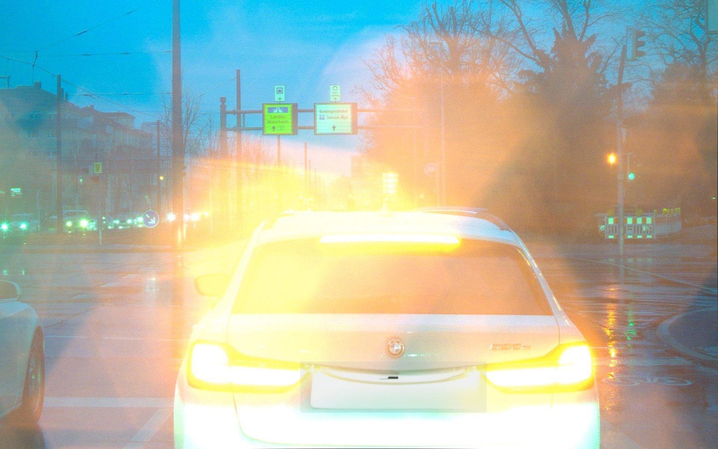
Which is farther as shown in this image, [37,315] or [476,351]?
[37,315]

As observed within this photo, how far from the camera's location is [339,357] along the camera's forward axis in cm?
487

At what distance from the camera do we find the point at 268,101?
69.1 meters

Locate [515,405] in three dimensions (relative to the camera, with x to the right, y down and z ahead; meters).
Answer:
(0.60, 0.70, 4.86)

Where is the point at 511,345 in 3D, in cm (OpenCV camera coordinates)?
(59, 47, 487)

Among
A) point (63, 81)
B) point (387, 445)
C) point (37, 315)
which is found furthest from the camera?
point (63, 81)

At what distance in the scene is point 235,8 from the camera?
68.3m

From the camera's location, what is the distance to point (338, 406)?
4831 millimetres

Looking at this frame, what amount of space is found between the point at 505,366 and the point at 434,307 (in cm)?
35

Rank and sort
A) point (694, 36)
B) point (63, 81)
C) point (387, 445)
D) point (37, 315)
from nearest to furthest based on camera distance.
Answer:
point (387, 445) → point (37, 315) → point (694, 36) → point (63, 81)

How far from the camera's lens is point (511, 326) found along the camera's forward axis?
4.88m

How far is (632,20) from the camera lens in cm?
1657

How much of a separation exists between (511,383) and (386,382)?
48cm

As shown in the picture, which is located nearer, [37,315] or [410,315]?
[410,315]

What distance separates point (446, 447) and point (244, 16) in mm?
65052

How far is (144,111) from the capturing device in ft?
160

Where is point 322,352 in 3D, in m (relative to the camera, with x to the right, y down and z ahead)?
(-0.13, 0.50, 4.87)

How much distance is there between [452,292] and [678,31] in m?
12.5

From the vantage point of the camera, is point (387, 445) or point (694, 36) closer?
point (387, 445)

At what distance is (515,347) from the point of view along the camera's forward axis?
488 centimetres

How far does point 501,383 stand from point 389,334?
467 mm

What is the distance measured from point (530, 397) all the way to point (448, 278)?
0.55 m

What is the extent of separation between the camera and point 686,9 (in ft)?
53.9
